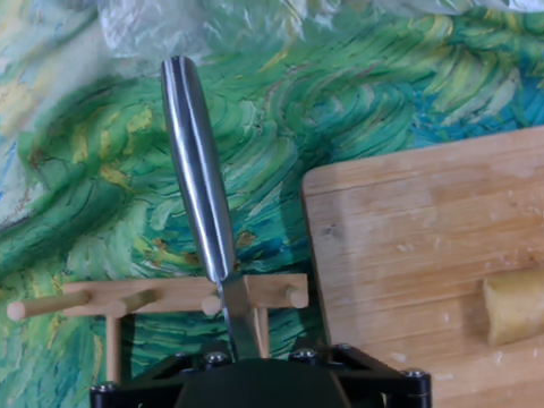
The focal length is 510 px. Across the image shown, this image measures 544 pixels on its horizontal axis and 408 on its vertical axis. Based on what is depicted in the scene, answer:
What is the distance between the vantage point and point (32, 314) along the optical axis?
250mm

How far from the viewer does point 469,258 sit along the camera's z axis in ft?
1.084

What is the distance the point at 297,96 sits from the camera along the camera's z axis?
0.349 m

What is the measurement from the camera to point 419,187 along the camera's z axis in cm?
33.4

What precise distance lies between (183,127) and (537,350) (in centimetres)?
26.1

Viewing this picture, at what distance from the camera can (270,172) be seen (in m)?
0.342

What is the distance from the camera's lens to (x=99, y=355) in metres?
0.334

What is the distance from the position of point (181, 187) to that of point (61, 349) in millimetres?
160

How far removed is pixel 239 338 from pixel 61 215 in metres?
0.165

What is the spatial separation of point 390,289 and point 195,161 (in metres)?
0.156

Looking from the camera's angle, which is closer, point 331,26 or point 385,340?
point 385,340

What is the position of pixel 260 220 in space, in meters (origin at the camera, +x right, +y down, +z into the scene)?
(-0.008, 0.011, 0.341)

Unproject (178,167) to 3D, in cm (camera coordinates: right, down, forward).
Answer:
(-4.7, -1.8, 25.6)

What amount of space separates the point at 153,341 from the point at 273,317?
0.081 m

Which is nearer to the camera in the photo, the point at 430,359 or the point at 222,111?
the point at 430,359

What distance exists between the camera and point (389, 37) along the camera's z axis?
1.162ft

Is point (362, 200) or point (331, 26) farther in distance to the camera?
point (331, 26)

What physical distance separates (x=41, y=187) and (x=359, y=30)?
0.786ft

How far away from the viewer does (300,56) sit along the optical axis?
35.5cm

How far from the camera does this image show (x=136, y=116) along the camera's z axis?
1.141ft

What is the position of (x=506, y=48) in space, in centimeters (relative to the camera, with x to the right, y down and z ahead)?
(15.7, -10.4, 34.8)
